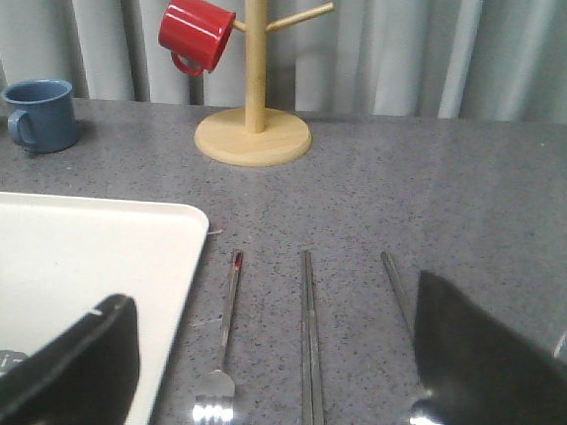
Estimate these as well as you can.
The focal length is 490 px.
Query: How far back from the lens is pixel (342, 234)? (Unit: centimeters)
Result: 46.4cm
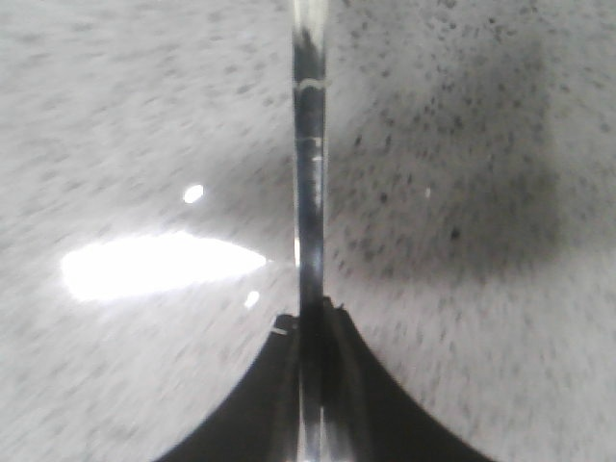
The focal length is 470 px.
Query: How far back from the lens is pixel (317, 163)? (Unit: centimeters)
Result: 10.8cm
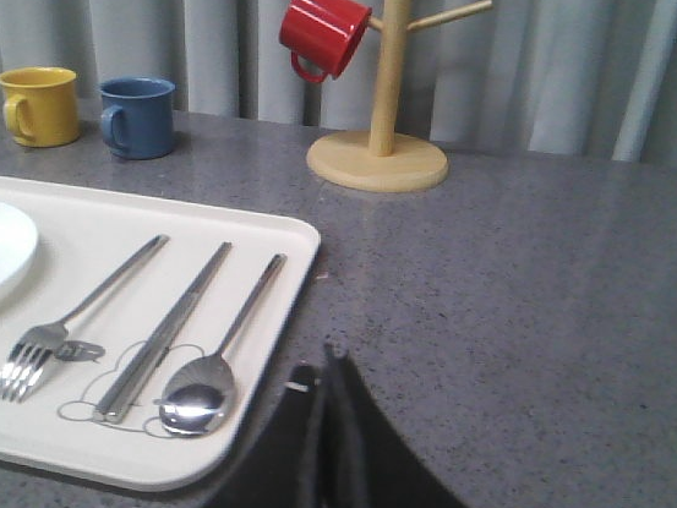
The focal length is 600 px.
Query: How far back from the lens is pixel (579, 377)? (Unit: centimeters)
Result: 36.5cm
